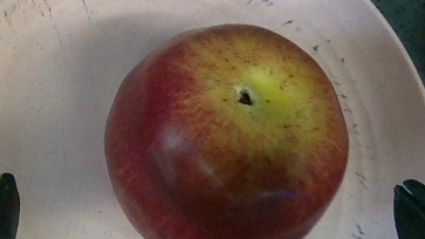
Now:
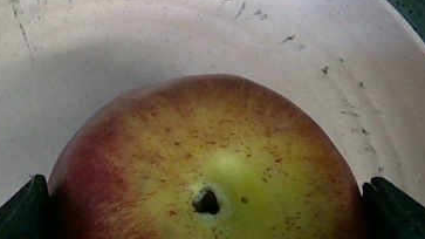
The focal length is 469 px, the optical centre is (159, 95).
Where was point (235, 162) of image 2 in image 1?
[263, 75]
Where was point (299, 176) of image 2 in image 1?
[306, 85]
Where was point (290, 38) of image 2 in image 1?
[290, 21]
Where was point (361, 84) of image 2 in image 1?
[342, 60]
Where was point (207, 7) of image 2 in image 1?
out of view
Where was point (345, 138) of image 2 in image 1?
hidden
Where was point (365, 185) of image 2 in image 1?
on the gripper
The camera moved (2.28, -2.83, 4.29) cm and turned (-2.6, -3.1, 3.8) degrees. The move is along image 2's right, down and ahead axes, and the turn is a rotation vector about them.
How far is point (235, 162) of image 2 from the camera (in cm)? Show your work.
Match in image 1: (263, 75)
Lens distortion: small
Corrected for the turn = (263, 75) rotated by (2.6, 3.1, -3.8) degrees = (288, 45)
Disparity in y = 45 - 162 = -117 px
Pixels from centre = 45 - 95 = -50 px
Depth = (focal length * move down - pixels from centre * move ahead) / disparity = (469 * (-2.83) - (-50) * 4.29) / (-117) = (-1327.27 - (-214.5)) / (-117) = -1112.77 / (-117) = 9.5 cm
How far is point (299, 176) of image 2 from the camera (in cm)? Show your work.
Match in image 1: (306, 85)
Lens distortion: small
Corrected for the turn = (306, 85) rotated by (2.6, 3.1, -3.8) degrees = (333, 53)
Disparity in y = 53 - 176 = -123 px
Pixels from centre = 53 - 95 = -42 px
Depth = (focal length * move down - pixels from centre * move ahead) / disparity = (469 * (-2.83) - (-42) * 4.29) / (-123) = (-1327.27 - (-180.18)) / (-123) = -1147.09 / (-123) = 9.3 cm
